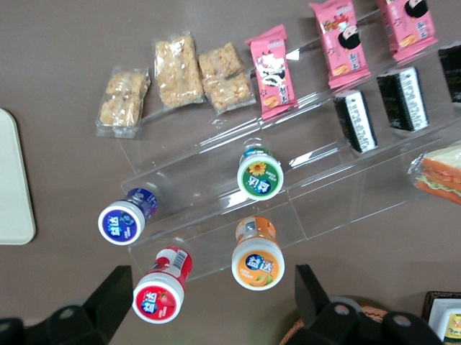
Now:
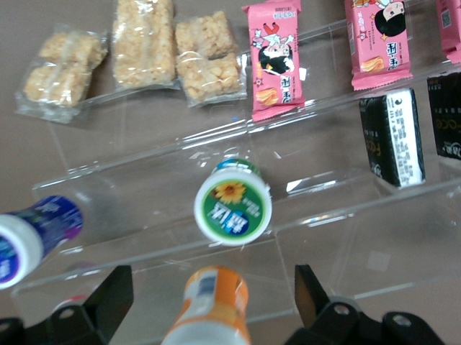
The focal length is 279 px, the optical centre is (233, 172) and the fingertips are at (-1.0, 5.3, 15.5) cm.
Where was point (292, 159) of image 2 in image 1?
[294, 142]
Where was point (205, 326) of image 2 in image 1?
[256, 240]
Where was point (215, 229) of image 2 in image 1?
[251, 192]
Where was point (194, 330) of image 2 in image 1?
[250, 242]
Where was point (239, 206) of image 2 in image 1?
[264, 176]
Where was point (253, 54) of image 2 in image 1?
[257, 74]
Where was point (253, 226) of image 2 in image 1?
[273, 187]
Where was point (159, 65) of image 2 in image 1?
[193, 89]
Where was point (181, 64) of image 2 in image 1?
[207, 85]
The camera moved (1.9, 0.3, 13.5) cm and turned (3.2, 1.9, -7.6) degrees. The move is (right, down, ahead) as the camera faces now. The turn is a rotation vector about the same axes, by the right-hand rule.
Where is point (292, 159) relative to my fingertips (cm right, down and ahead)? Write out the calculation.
Same point in image 1: (294, 142)
Lens distortion: small
Corrected for the turn = (294, 142) rotated by (-3.2, -1.9, 7.6) degrees = (287, 165)
Disparity in y = 165 - 159 = 6 px, too small to triangulate
Depth ~ 35.4 cm
Right of the camera ~ 7.5 cm
Down from the camera ~ -1.8 cm
From the fingertips = (right, down, depth) - fingertips = (7.5, -1.8, 35.4) - (-1.0, 5.3, 15.5) = (8.5, -7.1, 19.9) cm
Between the fingers? no
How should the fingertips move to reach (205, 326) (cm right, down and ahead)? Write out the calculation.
Same point in image 1: (256, 240)
Lens distortion: small
Corrected for the turn = (256, 240) rotated by (-3.2, -1.9, 7.6) degrees = (237, 258)
Disparity in y = 258 - 326 = -68 px
Pixels from centre = 258 - 172 = 86 px
Depth = (focal length * move down - pixels from centre * move ahead) / disparity = (279 * 0.3 - 86 * 13.5) / (-68) = (83.7 - 1161) / (-68) = -1077.3 / (-68) = 15.8 cm
Right of the camera = (x - centre x) * depth / focal length = (205 - 233) * 15.8 / 279 = -1.6 cm
Down from the camera = (y - centre y) * depth / focal length = (326 - 172) * 15.8 / 279 = 8.7 cm
From the fingertips = (right, down, depth) - fingertips = (-1.6, 8.7, 15.8) - (-1.0, 5.3, 15.5) = (-0.6, 3.4, 0.3) cm
Between the fingers? no
